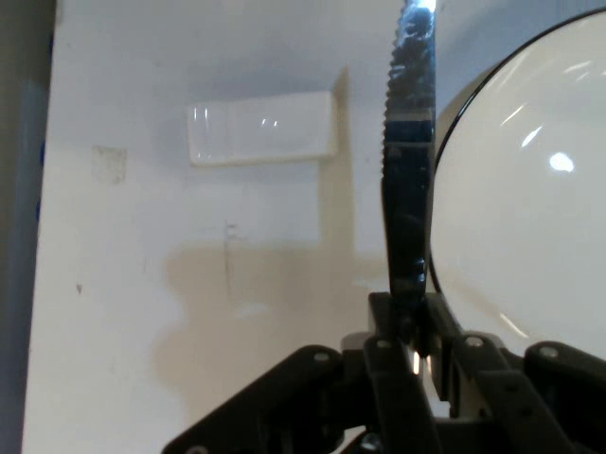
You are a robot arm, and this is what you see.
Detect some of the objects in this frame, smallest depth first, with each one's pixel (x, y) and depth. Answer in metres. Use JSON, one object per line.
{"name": "white plate", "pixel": [519, 228], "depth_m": 0.276}
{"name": "white ceramic rest", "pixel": [295, 127], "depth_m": 0.281}

